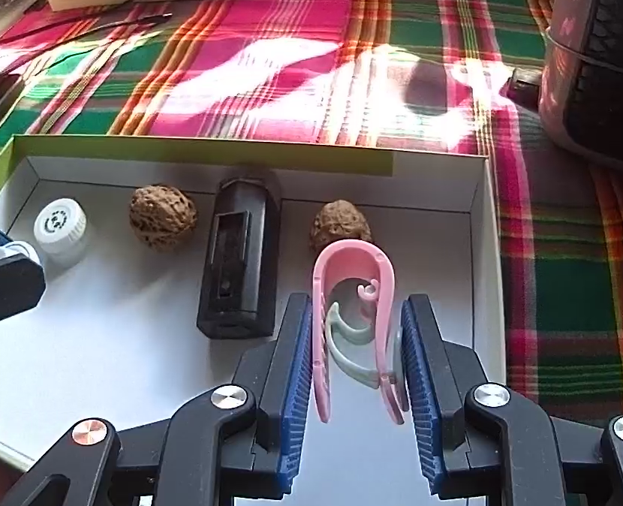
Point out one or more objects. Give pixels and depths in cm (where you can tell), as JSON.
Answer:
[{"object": "shallow white box", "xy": [477, 258]}, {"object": "small white jar", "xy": [61, 226], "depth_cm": 19.0}, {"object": "pink clip", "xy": [353, 311], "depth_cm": 12.5}]

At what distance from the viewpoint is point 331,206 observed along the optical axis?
0.170 metres

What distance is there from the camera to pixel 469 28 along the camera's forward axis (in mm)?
283

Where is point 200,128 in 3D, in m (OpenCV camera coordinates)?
(-0.062, -0.067, 0.244)

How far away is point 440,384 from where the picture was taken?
8.4cm

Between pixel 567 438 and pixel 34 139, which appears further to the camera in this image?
pixel 34 139

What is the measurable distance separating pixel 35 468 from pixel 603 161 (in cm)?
24.4

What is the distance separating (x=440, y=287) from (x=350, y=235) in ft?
0.145

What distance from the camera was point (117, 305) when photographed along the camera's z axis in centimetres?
18.7

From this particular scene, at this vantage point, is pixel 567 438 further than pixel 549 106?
No

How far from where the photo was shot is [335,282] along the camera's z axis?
0.418 feet

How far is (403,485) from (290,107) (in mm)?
195

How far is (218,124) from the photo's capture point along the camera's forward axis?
0.243 m

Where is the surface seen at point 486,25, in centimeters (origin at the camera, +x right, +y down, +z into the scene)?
(12.4, -16.1, 28.5)

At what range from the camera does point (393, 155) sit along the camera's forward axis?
0.174 meters

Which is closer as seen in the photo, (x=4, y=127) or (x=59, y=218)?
(x=59, y=218)

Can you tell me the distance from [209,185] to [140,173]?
3.7cm

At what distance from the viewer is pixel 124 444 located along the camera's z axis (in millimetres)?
76
